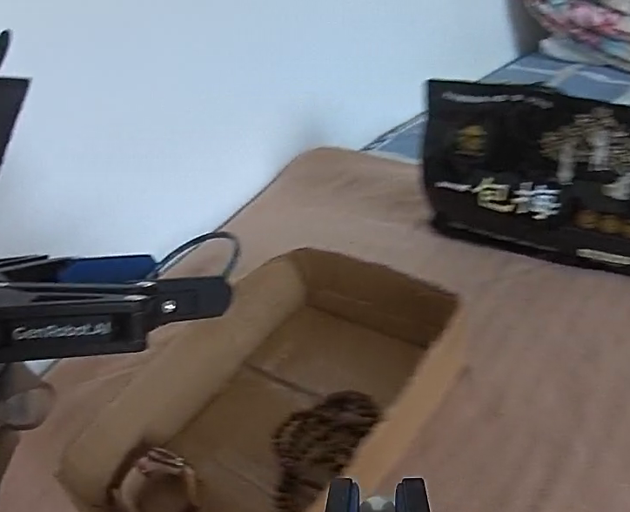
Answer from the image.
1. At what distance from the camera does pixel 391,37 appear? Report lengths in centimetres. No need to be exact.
77 cm
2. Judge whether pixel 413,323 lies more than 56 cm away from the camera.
no
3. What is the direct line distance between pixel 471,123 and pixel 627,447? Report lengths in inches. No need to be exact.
12 in
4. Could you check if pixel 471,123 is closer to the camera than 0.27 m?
no
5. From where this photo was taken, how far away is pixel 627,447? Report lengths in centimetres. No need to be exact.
28 cm
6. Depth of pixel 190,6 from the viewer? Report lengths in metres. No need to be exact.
0.53 m
